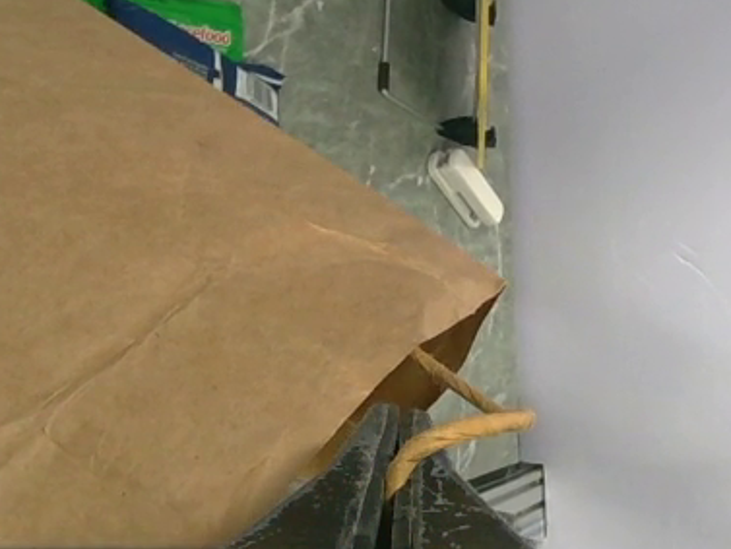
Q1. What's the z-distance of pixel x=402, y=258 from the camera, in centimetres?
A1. 20.2

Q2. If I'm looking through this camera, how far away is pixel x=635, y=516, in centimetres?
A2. 87.0

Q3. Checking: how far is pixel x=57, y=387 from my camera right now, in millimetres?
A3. 165

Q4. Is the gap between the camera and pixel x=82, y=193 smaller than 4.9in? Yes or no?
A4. no

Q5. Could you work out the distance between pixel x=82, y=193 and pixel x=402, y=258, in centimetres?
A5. 8.6

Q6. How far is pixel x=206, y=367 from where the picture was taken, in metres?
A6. 0.168

